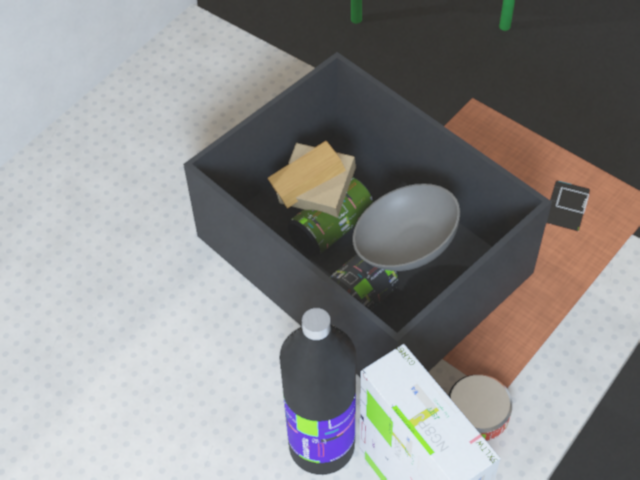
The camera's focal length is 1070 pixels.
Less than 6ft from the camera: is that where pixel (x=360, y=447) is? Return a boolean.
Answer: True
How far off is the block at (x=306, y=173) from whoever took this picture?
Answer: 5.0ft
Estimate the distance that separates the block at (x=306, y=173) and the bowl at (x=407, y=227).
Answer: 0.5ft
